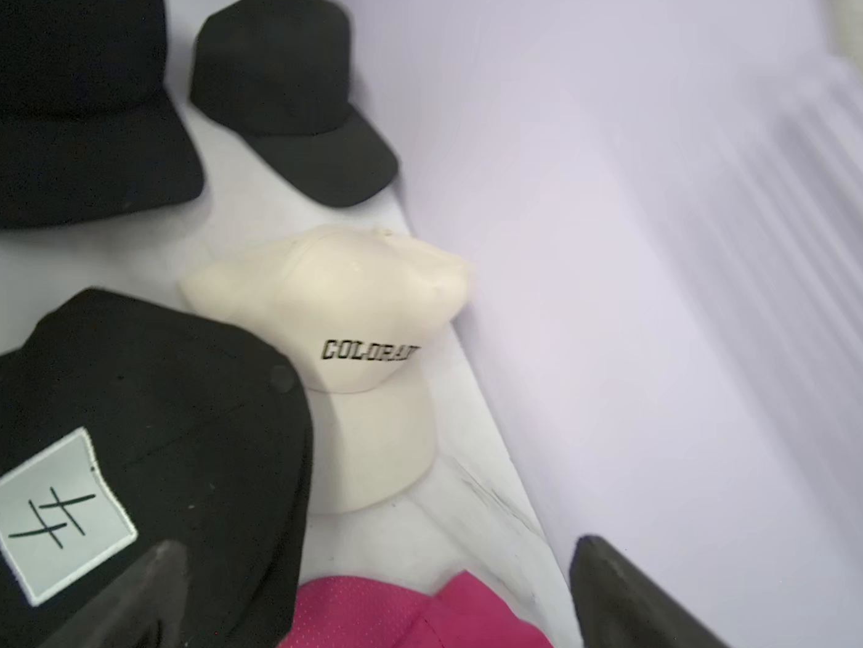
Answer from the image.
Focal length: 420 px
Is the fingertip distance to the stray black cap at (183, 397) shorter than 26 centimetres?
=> Yes.
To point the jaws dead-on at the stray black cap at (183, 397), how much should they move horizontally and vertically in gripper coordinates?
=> Left 9.6 centimetres, down 3.2 centimetres.
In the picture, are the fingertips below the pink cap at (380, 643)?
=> No.
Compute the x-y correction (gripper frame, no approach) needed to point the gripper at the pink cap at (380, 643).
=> Right 0.2 centimetres, down 19.7 centimetres.
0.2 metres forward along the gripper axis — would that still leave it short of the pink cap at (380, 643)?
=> No.
